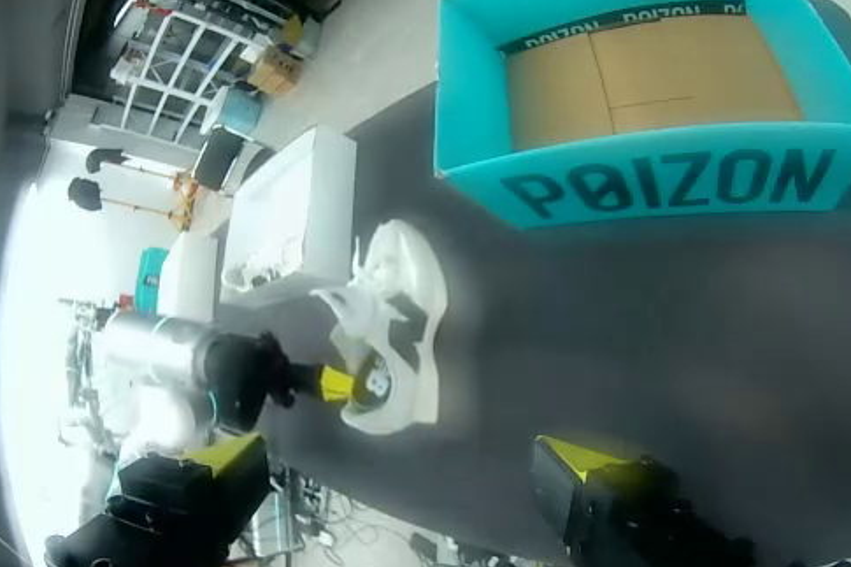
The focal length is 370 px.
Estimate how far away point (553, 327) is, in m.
0.384
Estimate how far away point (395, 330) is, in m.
0.454
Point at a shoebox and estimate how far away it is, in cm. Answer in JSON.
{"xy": [636, 74], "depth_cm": 31.9}
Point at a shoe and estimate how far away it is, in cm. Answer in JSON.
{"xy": [390, 311], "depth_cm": 45.7}
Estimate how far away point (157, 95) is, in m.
3.247
